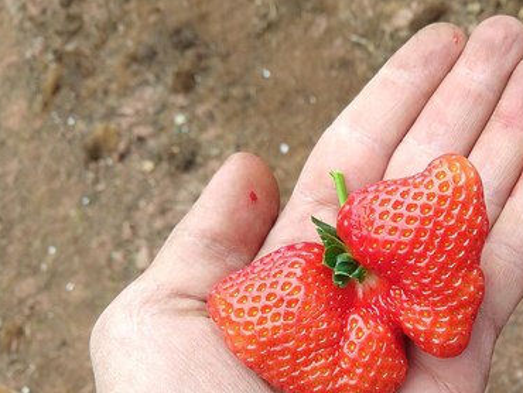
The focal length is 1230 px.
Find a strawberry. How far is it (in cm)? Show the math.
Location: (363, 291)
Endpoints: (250, 368), (482, 207)
Size in pixels = √((482 - 250)² + (368 - 207)²) = 282 px
Actual size ≈ 9.5 cm
Depth = focal length · actual size / size in pixels = 1230 · 9.5 / 282 = 41.4 cm
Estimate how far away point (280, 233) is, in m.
0.480
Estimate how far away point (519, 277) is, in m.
0.476
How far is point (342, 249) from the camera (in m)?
0.422
